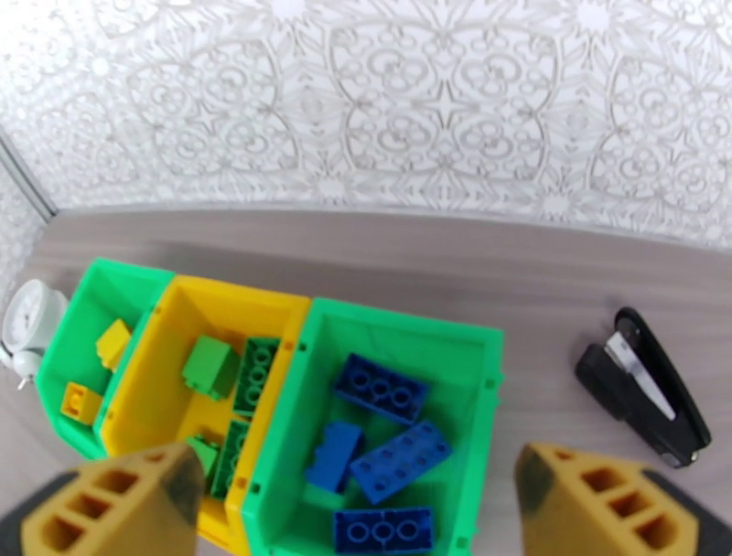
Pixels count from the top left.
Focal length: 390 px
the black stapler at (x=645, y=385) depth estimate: 22 cm
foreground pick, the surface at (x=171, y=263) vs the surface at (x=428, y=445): the surface at (x=428, y=445)
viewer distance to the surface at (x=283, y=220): 40 cm
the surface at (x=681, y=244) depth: 32 cm
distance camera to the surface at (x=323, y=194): 42 cm
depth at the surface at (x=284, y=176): 41 cm
